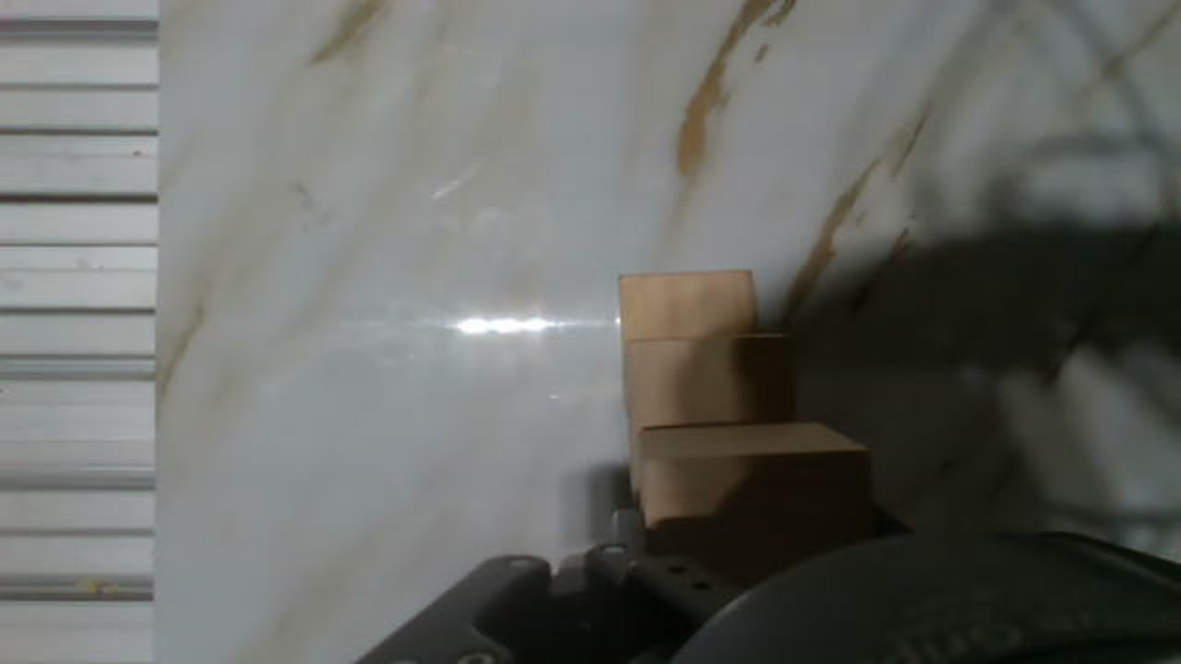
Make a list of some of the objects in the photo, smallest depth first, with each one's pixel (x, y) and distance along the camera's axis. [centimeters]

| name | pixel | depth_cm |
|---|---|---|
| brown wooden block | [733, 379] | 22.5 |
| brown wooden block | [713, 303] | 29.5 |

